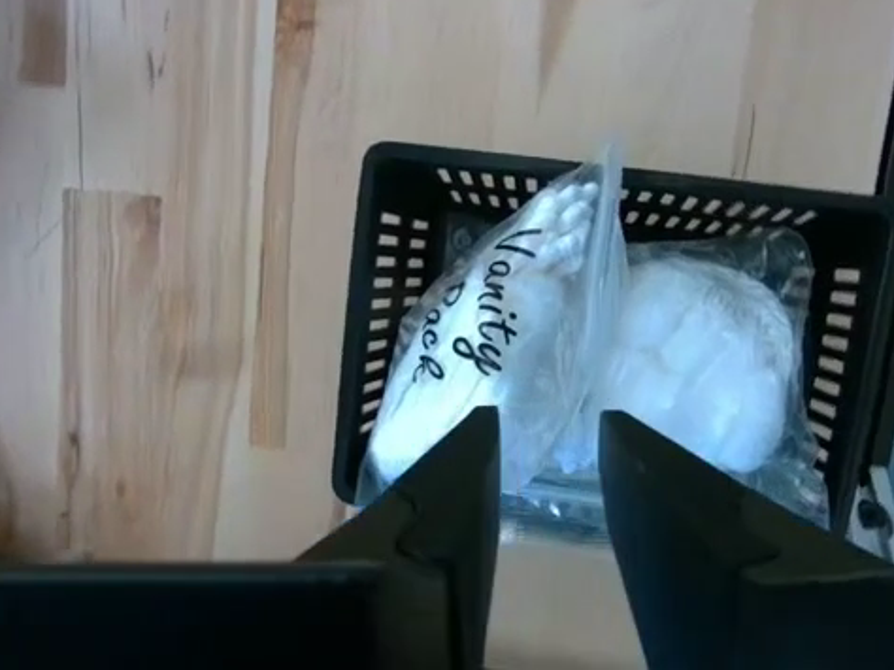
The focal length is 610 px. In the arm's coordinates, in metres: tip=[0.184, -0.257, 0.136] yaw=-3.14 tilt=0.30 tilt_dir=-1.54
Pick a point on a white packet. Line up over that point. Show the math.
White packet: at (506, 329)
Where the gripper would land: (533, 404)
Error right in the image ≈ -0.006 m
Error up in the image ≈ 0.018 m
Image right, in the arm's axes = (cos(yaw), sin(yaw)) = (cos(-3.14), sin(-3.14)) = (-1.000, -0.002)
Image up, in the arm's axes = (-sin(yaw), cos(yaw)) = (0.002, -1.000)
Move = error right × image right + error up × image up = -0.006 × (-1.000, -0.002) + 0.018 × (0.002, -1.000) = (0.006, -0.018) m
New position = tip + move = (0.184, -0.257) + (0.006, -0.018) = (0.190, -0.275) m
Length of the move = √(0.006² + (-0.018)²) = 0.019 m
Lined up before the move (within 0.02 m)? 0.019 < 0.02, so yes
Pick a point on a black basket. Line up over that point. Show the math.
Black basket: at (434, 189)
Where the gripper would land: (533, 404)
Error right in the image ≈ -0.029 m
Error up in the image ≈ 0.062 m
Image right, in the arm's axes = (cos(yaw), sin(yaw)) = (cos(-3.14), sin(-3.14)) = (-1.000, -0.002)
Image up, in the arm's axes = (-sin(yaw), cos(yaw)) = (0.002, -1.000)
Move = error right × image right + error up × image up = -0.029 × (-1.000, -0.002) + 0.062 × (0.002, -1.000) = (0.029, -0.062) m
New position = tip + move = (0.184, -0.257) + (0.029, -0.062) = (0.213, -0.319) m
Length of the move = √(0.029² + (-0.062)²) = 0.068 m
Lined up before the move (within 0.02 m)? 0.068 ≥ 0.02, so no
